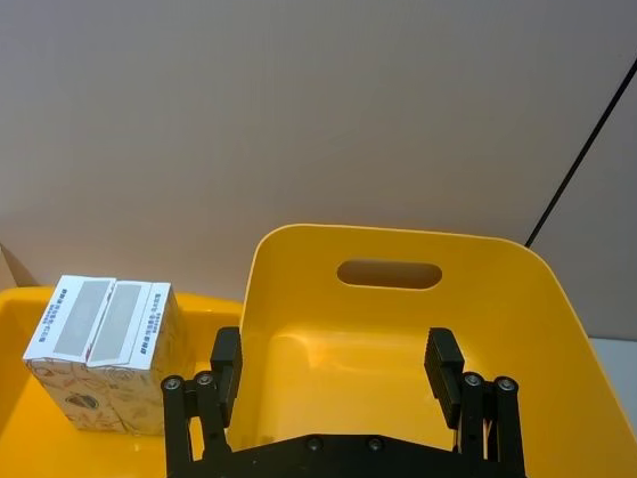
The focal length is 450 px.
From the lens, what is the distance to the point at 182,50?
0.797 feet

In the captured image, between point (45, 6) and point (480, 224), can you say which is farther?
point (480, 224)

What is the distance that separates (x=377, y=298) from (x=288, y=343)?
8.3cm

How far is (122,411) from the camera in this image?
0.28 metres

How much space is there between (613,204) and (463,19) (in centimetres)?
17.3

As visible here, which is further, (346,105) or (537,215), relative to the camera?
(537,215)

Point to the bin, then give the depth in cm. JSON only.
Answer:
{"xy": [398, 241], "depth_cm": 32.1}

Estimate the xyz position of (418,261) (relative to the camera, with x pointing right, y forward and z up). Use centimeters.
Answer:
(7.4, 33.5, -1.7)

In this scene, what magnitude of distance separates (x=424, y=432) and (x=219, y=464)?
0.26 metres

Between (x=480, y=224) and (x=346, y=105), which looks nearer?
(x=346, y=105)

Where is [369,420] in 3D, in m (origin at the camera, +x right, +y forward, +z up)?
(0.039, 0.336, -0.138)

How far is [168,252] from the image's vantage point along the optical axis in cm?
35.5

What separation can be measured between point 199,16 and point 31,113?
12.9 centimetres

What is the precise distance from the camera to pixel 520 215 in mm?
316

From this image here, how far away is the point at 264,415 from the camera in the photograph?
328 mm

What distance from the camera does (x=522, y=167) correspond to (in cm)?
28.9

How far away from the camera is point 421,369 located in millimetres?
370

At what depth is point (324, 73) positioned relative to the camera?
0.25 metres
